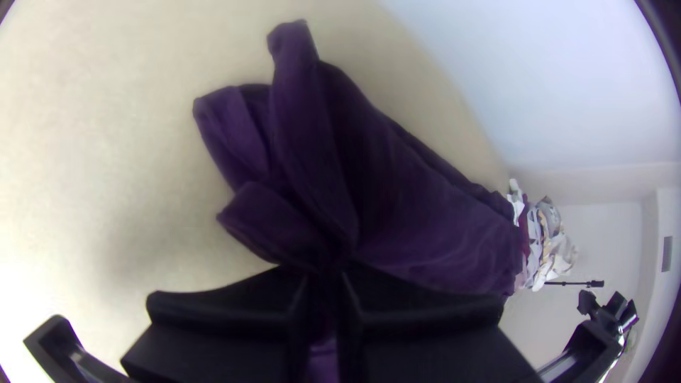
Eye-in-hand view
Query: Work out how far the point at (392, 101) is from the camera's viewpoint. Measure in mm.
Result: 183
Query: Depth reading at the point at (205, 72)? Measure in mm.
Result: 93
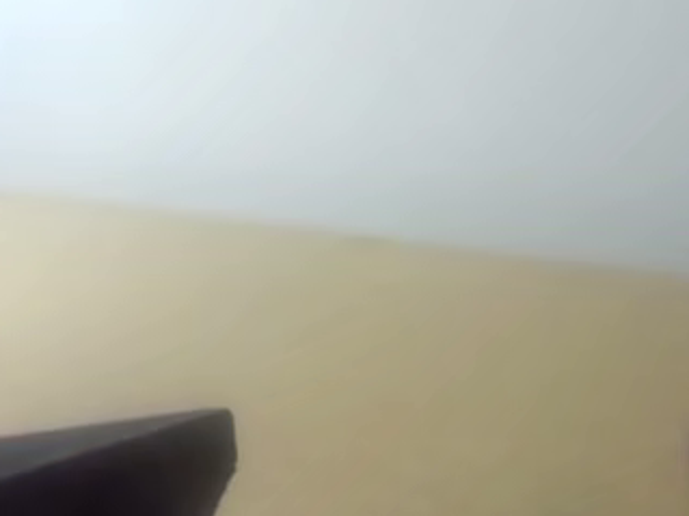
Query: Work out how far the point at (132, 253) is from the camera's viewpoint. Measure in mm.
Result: 671
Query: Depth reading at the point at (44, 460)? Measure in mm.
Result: 71
